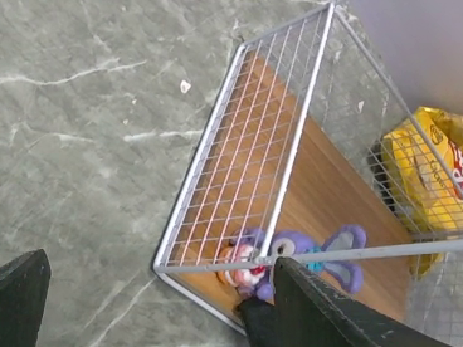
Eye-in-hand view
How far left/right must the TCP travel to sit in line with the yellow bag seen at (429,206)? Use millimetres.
right 260 millimetres
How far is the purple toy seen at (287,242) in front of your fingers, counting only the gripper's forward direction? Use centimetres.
9.3 centimetres
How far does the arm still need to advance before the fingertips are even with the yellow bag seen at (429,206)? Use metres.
0.241 metres
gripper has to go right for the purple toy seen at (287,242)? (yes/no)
yes
